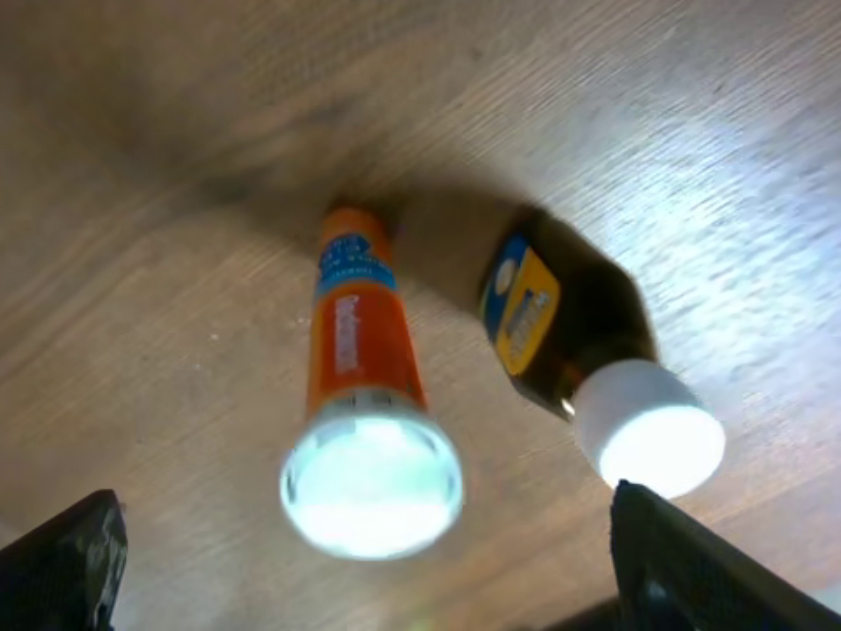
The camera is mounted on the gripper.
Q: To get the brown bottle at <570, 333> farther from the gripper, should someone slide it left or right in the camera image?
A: right
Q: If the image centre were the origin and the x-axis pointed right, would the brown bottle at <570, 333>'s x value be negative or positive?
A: positive
